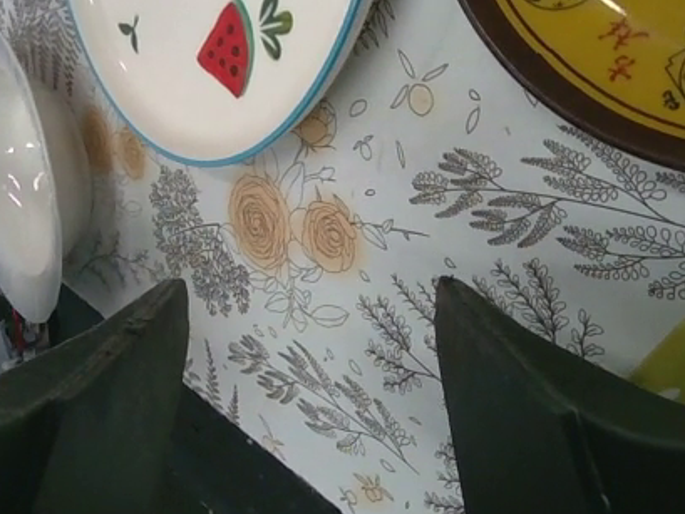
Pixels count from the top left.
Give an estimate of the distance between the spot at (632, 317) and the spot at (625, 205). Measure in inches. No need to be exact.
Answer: My estimate is 1 in.
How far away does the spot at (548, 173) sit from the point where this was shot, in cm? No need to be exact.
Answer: It's about 17 cm away.
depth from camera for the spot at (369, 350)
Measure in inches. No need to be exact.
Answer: Approximately 9 in.
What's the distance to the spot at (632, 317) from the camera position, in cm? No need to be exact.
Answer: Roughly 16 cm.
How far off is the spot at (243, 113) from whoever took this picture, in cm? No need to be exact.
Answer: That's 23 cm.
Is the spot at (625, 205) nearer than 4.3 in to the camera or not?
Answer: no
